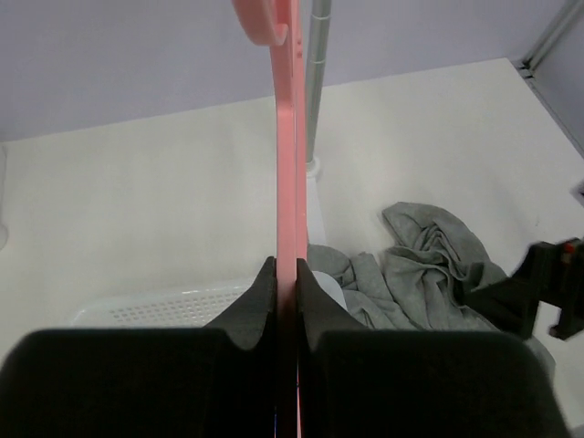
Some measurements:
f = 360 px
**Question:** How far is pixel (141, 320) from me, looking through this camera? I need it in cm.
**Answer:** 47.5 centimeters

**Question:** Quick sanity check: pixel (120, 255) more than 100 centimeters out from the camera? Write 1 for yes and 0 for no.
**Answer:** 0

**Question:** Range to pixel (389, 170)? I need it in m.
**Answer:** 0.667 meters

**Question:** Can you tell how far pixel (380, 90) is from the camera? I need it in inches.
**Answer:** 29.7 inches

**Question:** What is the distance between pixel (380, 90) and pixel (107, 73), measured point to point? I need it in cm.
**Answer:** 52.6 centimeters

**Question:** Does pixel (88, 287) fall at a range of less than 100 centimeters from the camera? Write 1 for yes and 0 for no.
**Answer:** 1

